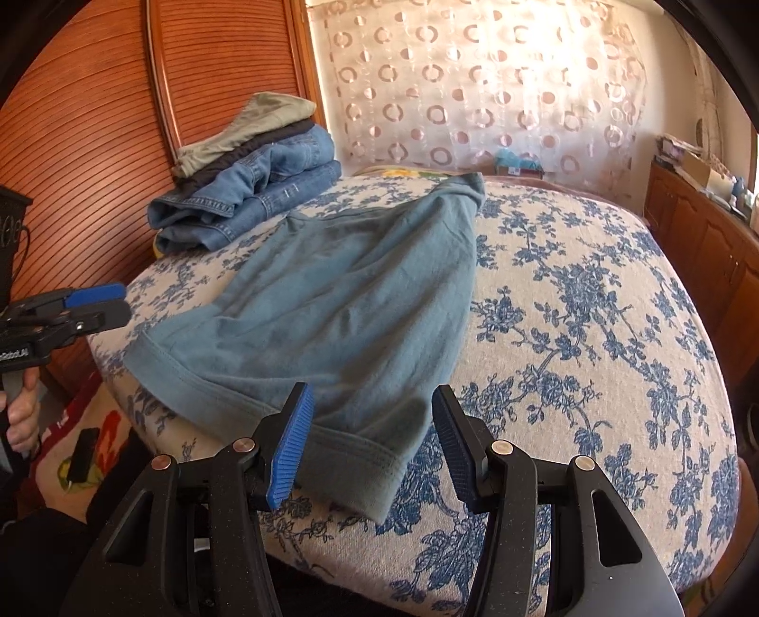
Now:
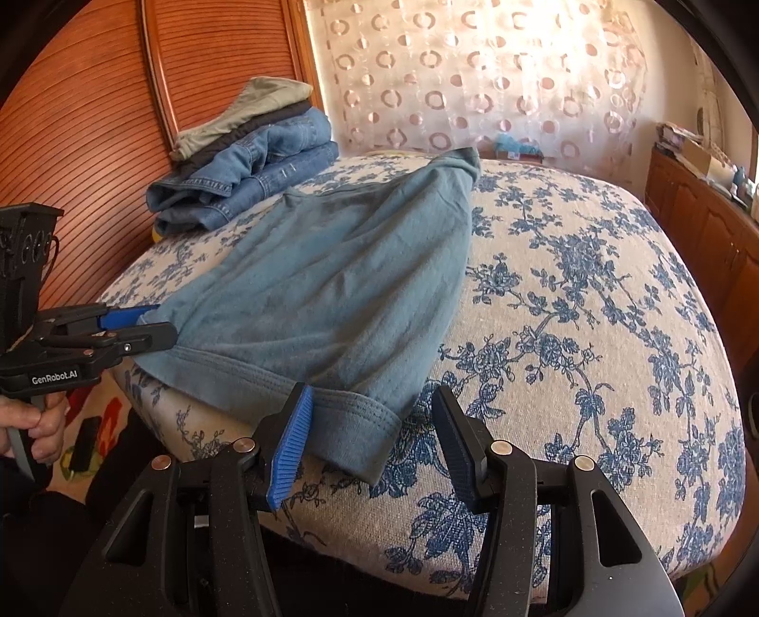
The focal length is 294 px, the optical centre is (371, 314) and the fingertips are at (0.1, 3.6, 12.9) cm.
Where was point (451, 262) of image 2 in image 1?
[456, 298]
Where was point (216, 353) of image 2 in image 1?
[222, 386]
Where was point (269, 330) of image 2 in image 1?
[275, 366]
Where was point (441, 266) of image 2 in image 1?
[446, 304]
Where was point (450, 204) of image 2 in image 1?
[455, 235]
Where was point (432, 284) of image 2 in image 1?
[438, 323]
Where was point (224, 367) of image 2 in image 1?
[230, 400]
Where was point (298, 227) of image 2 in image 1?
[301, 253]
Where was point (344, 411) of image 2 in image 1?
[352, 454]
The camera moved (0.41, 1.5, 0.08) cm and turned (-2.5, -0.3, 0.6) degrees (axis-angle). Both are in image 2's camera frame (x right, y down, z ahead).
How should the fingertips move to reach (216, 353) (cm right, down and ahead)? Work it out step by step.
Same point in image 1: (222, 386)
Lens distortion: too large to triangulate
Depth by eye ≈ 15.5 cm
Right of the camera ≈ -9.2 cm
Down from the camera ≈ 2.3 cm
From the fingertips = (right, down, depth) - fingertips = (-9.2, 2.3, 15.5) - (0.1, 3.6, 12.9) = (-9.3, -1.3, 2.6) cm
If I closed now, would that point be between the fingertips? no
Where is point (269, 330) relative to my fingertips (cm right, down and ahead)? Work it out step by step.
Same point in image 1: (275, 366)
Lens distortion: too large to triangulate
Depth by eye ≈ 16.7 cm
Right of the camera ≈ -6.1 cm
Down from the camera ≈ 0.9 cm
From the fingertips = (right, down, depth) - fingertips = (-6.1, 0.9, 16.7) - (0.1, 3.6, 12.9) = (-6.2, -2.7, 3.8) cm
If I closed now, would that point be between the fingertips? no
